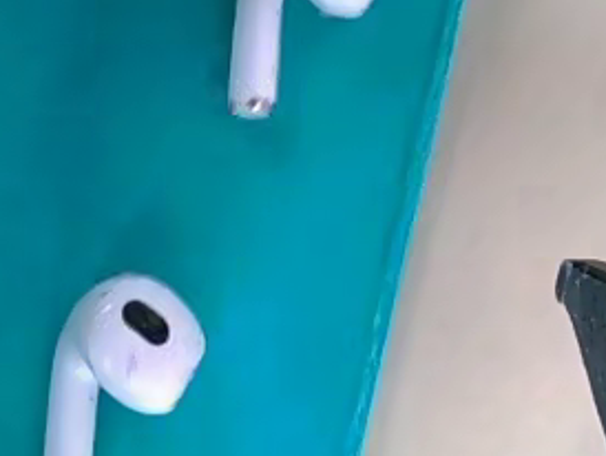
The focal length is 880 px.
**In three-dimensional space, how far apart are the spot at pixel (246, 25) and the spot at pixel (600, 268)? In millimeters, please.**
About 67 mm.

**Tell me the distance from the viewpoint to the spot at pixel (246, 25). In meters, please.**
About 0.138 m.

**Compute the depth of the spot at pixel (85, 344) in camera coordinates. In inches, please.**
About 5.1 in.

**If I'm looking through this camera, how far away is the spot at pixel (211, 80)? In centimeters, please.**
About 14.4 cm.

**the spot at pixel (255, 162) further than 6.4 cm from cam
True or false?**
True.

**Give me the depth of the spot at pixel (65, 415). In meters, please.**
About 0.133 m.

